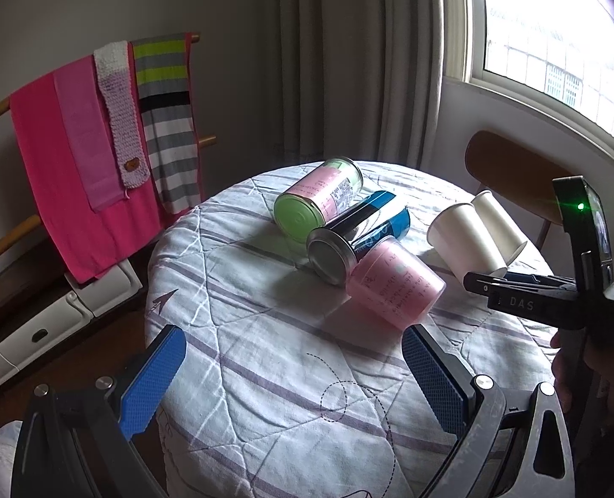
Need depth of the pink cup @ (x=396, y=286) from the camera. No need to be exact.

19cm or so.

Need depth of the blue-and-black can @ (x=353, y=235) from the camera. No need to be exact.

22cm or so.

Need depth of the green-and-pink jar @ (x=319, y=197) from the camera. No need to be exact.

27cm or so.

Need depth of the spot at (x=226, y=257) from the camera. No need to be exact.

28cm or so.

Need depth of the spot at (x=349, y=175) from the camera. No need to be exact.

32cm or so.

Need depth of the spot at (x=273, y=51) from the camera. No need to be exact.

102cm or so.

